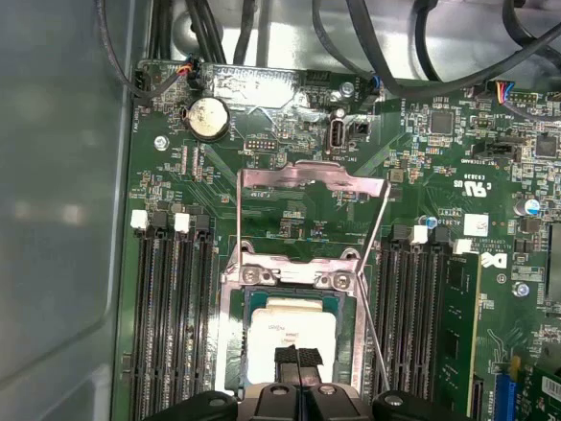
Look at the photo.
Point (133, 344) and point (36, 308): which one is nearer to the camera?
point (36, 308)
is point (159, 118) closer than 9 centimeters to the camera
no
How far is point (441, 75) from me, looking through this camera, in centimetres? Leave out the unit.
22.0
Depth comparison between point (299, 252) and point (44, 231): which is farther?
point (299, 252)
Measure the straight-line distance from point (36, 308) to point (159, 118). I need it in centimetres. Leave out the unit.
11.1
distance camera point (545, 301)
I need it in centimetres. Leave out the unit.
20.5
